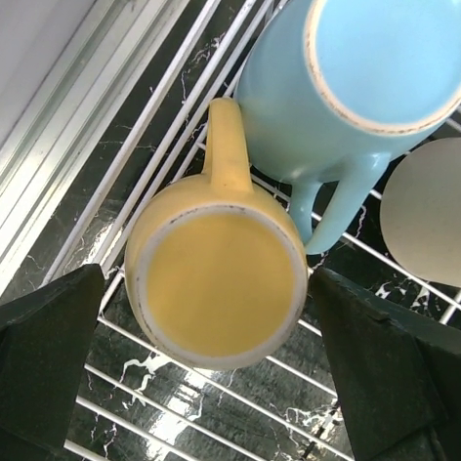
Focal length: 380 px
Query: Which half of the photo should I crop off to remove the pale blue mug at pixel (353,75), right or left?
Result: Right.
Query: Going sideways from the left border of the picture to the yellow mug at pixel (216,263), would the path cross the pale blue mug at pixel (353,75)'s horizontal position?
Result: No.
